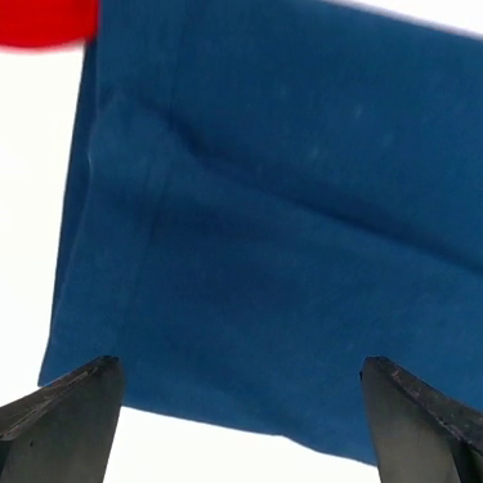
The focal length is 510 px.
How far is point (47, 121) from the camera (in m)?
0.178
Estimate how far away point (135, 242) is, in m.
0.187
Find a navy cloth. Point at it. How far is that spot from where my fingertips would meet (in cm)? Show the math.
Where the fingertips would meet: pixel (241, 366), depth ≈ 14.9 cm
Navy cloth: pixel (316, 187), depth ≈ 18.9 cm
Forward = object depth - fingertip depth = 18.9 - 14.9 = 4.0 cm
Right of the fingertips ≈ 2.7 cm
Down from the fingertips ≈ -6.3 cm
Distance = √(forward² + right² + down²) = √(4.0² + 2.7² + (-6.3)²) = 7.9 cm
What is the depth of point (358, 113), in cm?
18.0
